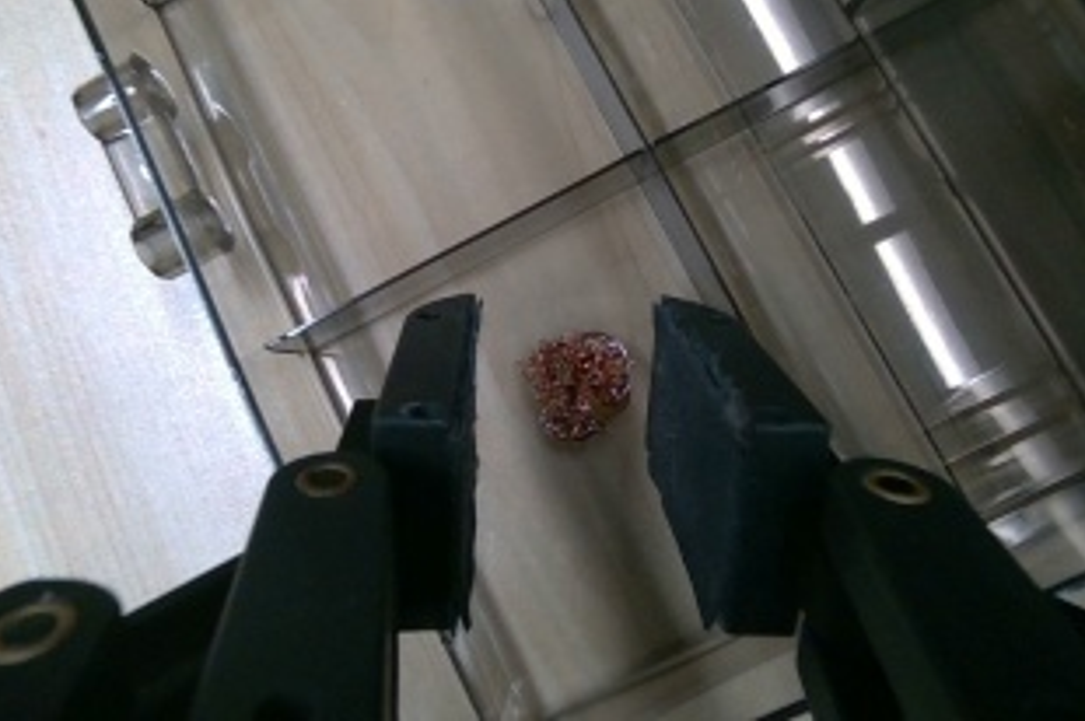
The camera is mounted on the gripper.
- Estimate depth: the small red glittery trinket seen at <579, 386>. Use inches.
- 4.8 in
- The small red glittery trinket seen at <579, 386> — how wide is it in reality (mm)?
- 16 mm
